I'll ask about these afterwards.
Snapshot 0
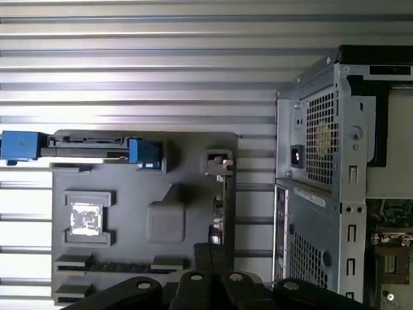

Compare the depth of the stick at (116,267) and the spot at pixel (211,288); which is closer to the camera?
the spot at pixel (211,288)

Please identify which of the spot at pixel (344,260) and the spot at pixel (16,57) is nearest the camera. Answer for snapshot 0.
the spot at pixel (344,260)

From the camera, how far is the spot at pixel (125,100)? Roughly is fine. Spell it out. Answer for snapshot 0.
three hundred seventy-six millimetres

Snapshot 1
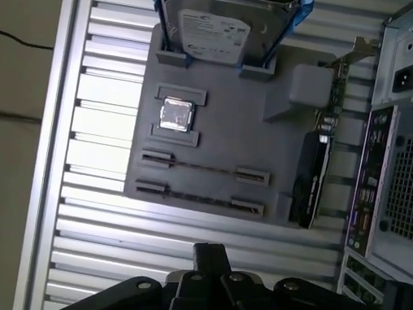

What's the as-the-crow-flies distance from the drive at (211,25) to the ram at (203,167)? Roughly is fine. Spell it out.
one hundred fifty-eight millimetres

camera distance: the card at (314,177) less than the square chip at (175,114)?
yes

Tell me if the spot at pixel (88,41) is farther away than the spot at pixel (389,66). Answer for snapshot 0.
yes

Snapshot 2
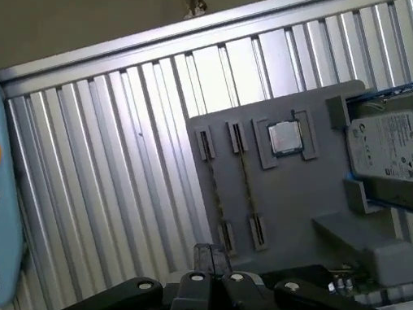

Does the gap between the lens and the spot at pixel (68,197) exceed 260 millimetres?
yes

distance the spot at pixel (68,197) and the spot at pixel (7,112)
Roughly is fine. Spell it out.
one hundred twenty-six millimetres

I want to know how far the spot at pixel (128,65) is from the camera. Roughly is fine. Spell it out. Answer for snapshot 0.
three hundred seventy-five millimetres

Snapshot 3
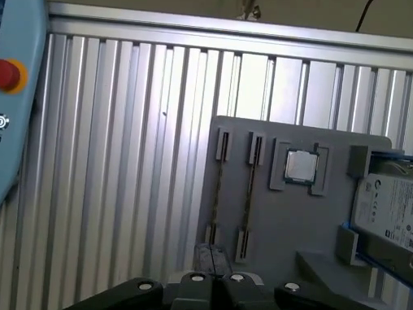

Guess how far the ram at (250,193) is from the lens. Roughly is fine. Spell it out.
three hundred sixty-nine millimetres

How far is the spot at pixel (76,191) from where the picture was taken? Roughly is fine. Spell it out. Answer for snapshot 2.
three hundred seventy-three millimetres

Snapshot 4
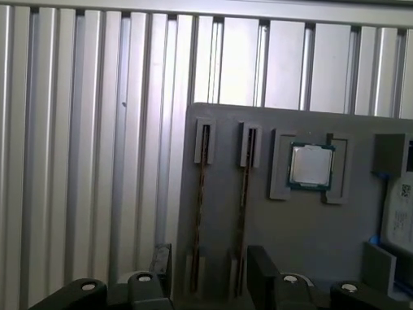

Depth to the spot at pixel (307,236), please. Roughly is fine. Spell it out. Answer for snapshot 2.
three hundred seventy-six millimetres

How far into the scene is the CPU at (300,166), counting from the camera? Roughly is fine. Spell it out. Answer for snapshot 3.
three hundred sixty-two millimetres

